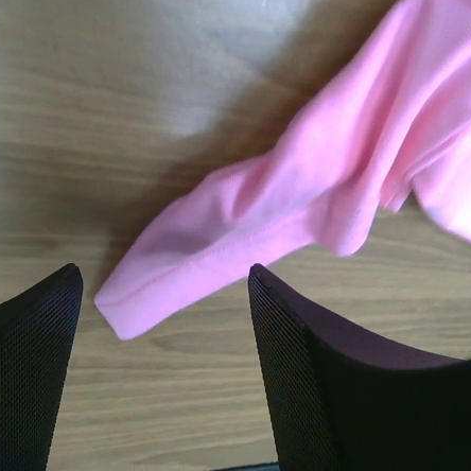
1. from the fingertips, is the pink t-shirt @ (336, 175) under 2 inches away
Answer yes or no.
No.
